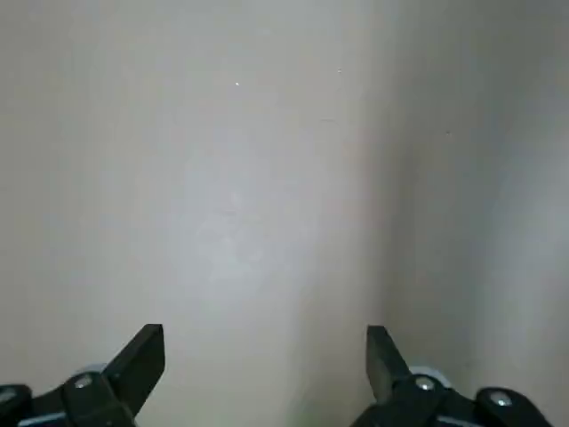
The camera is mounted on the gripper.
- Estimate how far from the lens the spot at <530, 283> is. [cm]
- ~55.6 centimeters.
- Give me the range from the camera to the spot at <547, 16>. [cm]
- ~48.4 centimeters.
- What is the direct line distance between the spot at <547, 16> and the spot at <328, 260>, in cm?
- ~47.2 centimeters.
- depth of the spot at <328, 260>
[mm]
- ~579 millimeters.
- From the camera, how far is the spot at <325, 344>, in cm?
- ~60.9 centimeters.
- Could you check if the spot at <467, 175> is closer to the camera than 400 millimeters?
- No.
